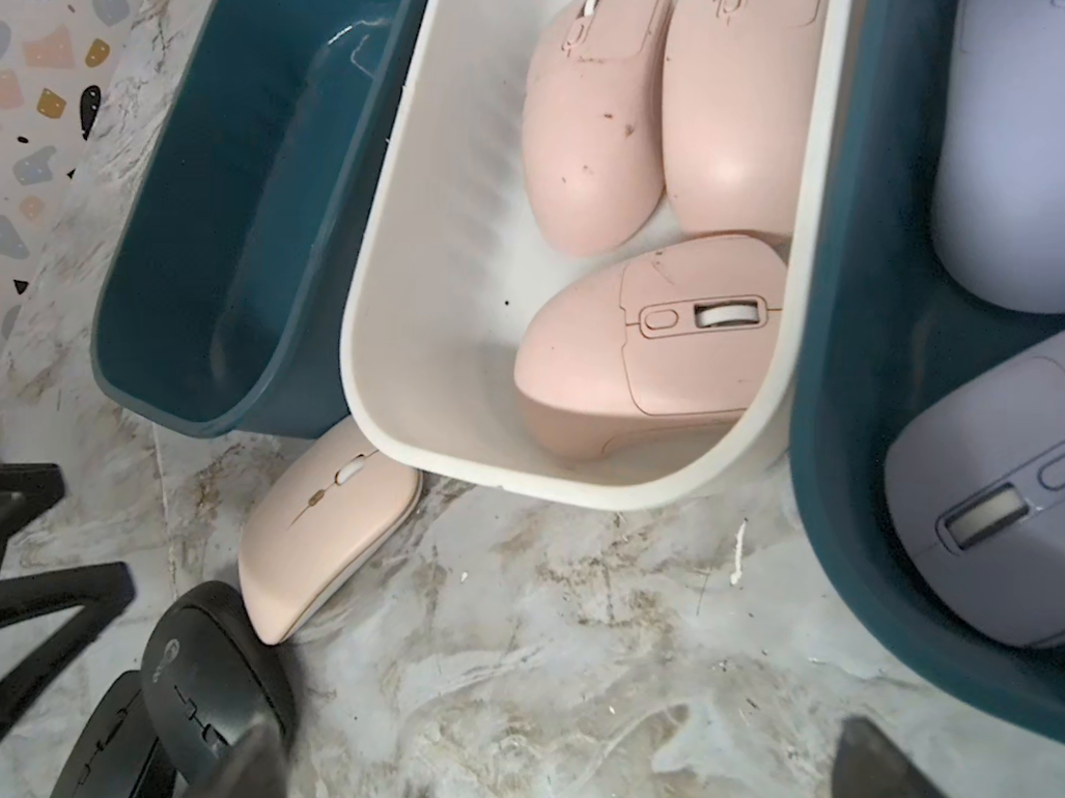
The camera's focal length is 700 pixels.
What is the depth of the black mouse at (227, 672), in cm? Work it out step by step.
Real size ≈ 6.3 cm
Edges: (147, 709), (273, 652)
Size in the image = √((273 − 147)² + (709 − 652)²) = 138 px
Distance = focal length × real size ÷ size in the image = 700 × 6.3 ÷ 138 = 32.0 cm
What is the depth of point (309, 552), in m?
0.29
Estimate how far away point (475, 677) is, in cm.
26.2
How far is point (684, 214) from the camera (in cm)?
24.5
